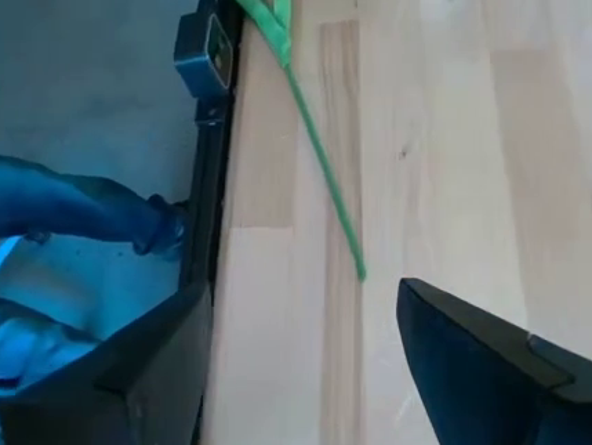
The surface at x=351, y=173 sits 31.7 cm from the camera.
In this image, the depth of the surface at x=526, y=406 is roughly 6.7 cm.
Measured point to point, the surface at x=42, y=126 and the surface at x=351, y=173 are 159.3 cm apart.
